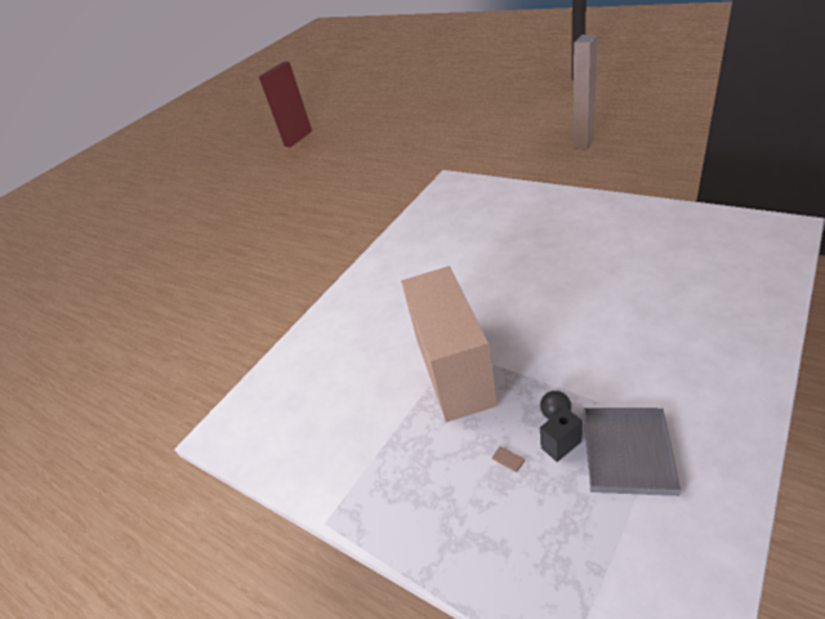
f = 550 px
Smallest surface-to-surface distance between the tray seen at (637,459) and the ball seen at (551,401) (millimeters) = 21
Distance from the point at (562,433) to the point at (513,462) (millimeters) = 104
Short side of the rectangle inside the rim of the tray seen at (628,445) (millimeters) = 130
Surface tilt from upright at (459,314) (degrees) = 90
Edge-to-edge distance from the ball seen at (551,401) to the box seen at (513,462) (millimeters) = 86
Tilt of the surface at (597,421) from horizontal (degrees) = 1
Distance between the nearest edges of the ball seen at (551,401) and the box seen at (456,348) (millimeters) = 82
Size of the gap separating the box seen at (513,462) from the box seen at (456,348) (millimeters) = 88
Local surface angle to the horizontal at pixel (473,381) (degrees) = 90
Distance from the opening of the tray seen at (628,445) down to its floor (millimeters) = 16
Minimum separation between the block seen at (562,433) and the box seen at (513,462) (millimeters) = 37
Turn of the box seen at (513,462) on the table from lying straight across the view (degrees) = 39
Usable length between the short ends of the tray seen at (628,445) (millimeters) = 152
